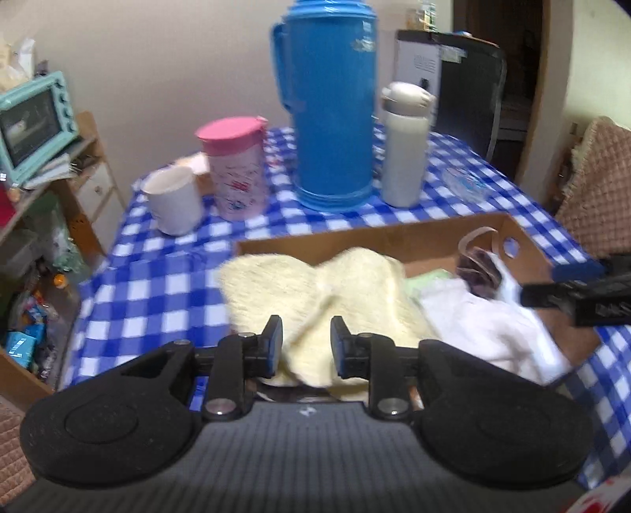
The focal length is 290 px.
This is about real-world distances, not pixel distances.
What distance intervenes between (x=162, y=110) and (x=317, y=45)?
898mm

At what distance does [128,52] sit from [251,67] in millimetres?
481

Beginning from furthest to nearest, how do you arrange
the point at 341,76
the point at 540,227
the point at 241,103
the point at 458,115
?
the point at 241,103 → the point at 458,115 → the point at 540,227 → the point at 341,76

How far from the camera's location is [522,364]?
20.6cm

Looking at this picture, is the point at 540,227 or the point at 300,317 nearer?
the point at 300,317

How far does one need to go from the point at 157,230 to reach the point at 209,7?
85.9 cm

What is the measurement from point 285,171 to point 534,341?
490 millimetres

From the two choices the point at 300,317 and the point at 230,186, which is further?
the point at 230,186

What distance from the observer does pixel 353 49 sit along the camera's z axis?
0.295 meters

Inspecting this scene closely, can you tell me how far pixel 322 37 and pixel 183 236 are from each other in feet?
1.113

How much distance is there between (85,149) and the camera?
2.832 ft

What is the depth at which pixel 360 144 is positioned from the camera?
1.281ft

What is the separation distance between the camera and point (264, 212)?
451 mm

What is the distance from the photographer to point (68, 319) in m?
0.659

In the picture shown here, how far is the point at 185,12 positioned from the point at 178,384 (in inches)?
44.76

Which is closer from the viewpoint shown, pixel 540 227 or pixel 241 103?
pixel 540 227

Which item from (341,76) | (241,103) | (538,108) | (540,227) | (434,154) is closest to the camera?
(341,76)

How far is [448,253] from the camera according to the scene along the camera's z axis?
347 mm

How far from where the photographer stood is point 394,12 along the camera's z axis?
0.811m

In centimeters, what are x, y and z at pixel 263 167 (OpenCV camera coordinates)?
(-6.4, -12.1, 41.9)

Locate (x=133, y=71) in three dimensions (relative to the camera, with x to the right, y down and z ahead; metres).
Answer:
(-0.638, -0.657, 0.795)

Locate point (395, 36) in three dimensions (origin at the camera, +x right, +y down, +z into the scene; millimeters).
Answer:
(343, -829, 886)

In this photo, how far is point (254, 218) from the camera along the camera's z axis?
1.451 feet
